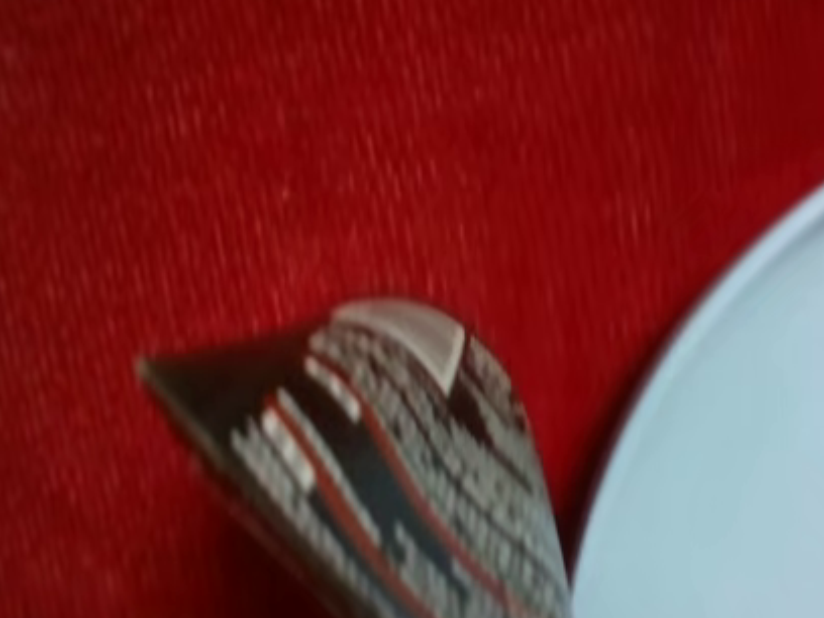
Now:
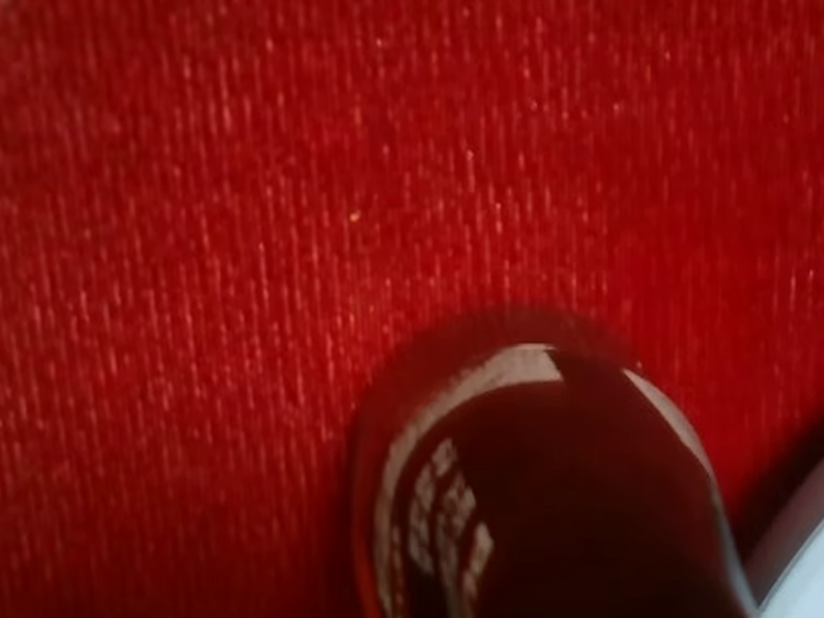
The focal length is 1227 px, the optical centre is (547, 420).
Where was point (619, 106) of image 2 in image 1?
[479, 90]
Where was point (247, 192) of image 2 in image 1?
[202, 182]
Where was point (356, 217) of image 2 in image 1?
[287, 194]
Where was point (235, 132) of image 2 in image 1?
[189, 137]
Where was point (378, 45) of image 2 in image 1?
[291, 61]
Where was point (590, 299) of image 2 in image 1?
[476, 246]
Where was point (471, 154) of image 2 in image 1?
[370, 138]
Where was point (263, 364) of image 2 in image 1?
[226, 317]
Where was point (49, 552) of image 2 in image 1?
[73, 479]
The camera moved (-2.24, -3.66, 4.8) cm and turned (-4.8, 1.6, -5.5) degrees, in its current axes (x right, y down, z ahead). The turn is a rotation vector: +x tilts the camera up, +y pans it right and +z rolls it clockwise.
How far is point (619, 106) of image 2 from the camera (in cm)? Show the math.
Same point in image 1: (479, 90)
Lens distortion: small
Corrected for the turn = (479, 90) rotated by (4.8, -1.6, 5.5) degrees = (480, -30)
Disparity in x = 480 - 619 = -139 px
Pixels from centre = 480 - 547 = -67 px
Depth = (focal length · move right - pixels from centre · move ahead) / disparity = (1227 · (-2.24) - (-67) · 4.8) / (-139) = (-2748.48 - (-321.6)) / (-139) = -2426.88 / (-139) = 17.5 cm
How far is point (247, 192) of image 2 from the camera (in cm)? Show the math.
Same point in image 1: (202, 182)
Lens distortion: small
Corrected for the turn = (202, 182) rotated by (4.8, -1.6, 5.5) degrees = (187, 36)
Disparity in y = 36 - 192 = -156 px
Pixels from centre = 36 - 420 = -384 px
Depth = (focal length · move down - pixels from centre · move ahead) / disparity = (1227 · (-3.66) - (-384) · 4.8) / (-156) = (-4490.82 - (-1843.2)) / (-156) = -2647.62 / (-156) = 17.0 cm
